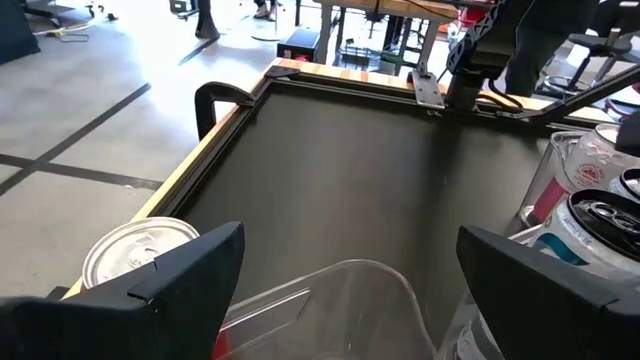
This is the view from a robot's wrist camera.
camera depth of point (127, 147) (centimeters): 174.0
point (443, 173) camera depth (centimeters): 46.6
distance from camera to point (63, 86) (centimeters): 218.0
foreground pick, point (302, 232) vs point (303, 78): point (302, 232)
